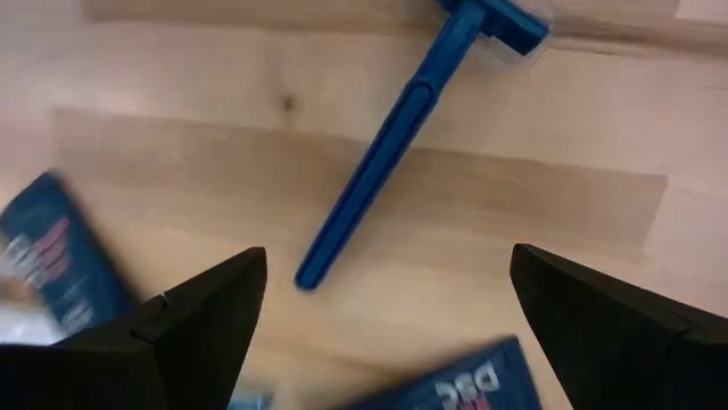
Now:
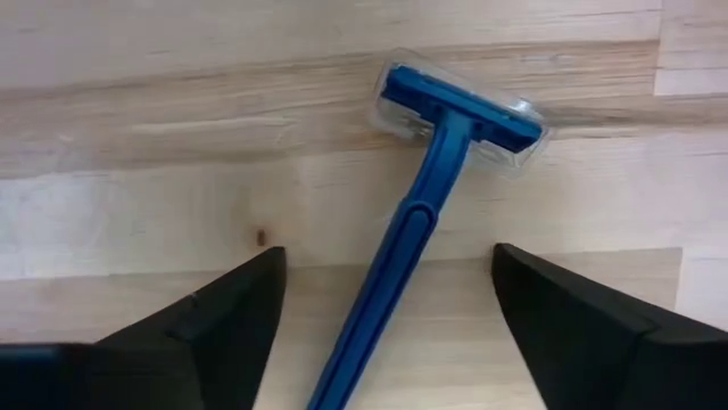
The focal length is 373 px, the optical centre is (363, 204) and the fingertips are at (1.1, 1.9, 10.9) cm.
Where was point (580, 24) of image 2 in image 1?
out of view
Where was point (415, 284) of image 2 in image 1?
[416, 168]
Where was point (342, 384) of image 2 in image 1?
[332, 241]
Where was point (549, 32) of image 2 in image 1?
out of view
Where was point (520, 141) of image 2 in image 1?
[527, 41]
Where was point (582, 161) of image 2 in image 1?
[587, 75]
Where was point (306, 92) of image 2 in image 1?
out of view
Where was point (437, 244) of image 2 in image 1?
[442, 134]
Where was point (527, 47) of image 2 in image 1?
out of view
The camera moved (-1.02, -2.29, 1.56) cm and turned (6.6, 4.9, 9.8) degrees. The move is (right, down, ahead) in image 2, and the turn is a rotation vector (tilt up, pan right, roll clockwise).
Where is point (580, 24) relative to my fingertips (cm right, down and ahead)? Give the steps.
Same point in image 1: out of view, so can't triangulate
Estimated depth ≈ 9.4 cm
Right of the camera = (x − centre x) × depth / focal length = (580 − 363) × 9.4 / 373 = 5.5 cm
Down from the camera = (y − centre y) × depth / focal length = (24 − 204) × 9.4 / 373 = -4.5 cm
Offset = (right, down, depth) − fingertips = (5.5, -4.5, 9.4) − (1.1, 1.9, 10.9) = (4.4, -6.4, -1.5) cm
Would the fingertips close on that exact spot? no
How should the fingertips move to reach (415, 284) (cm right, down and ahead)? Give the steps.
Same point in image 1: (416, 168)
Lens distortion: small
With the camera's turn undone = (416, 168) rotated by (-6.6, -4.9, -9.8) degrees = (381, 205)
Disparity in y = 205 − 284 = -79 px
Pixels from centre = 205 − 204 = 1 px
Depth = (focal length × move down − pixels from centre × move ahead) / disparity = (373 × (-2.29) − 1 × 1.56) / (-79) = (-854.17 − 1.56) / (-79) = -855.73 / (-79) = 10.8 cm
Right of the camera = (x − centre x) × depth / focal length = (415 − 363) × 10.8 / 373 = 1.5 cm
Down from the camera = (y − centre y) × depth / focal length = (284 − 204) × 10.8 / 373 = 2.3 cm
Offset = (right, down, depth) − fingertips = (1.5, 2.3, 10.8) − (1.1, 1.9, 10.9) = (0.4, 0.4, -0.1) cm
Would the fingertips close on that exact spot? yes
